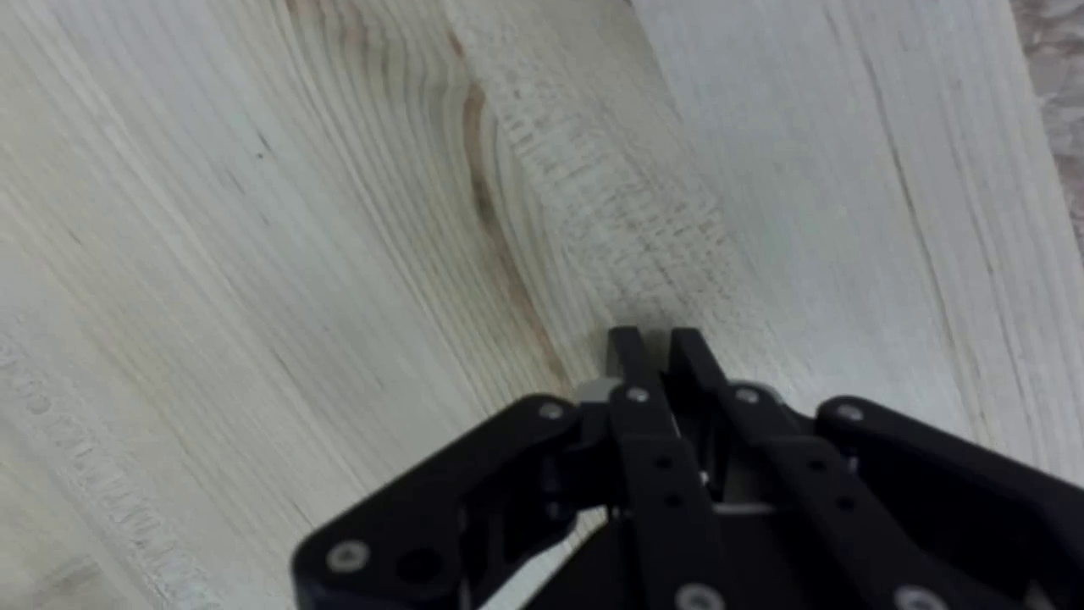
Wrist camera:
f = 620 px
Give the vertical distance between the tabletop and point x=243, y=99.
0.0 cm
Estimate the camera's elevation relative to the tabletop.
16.6 cm
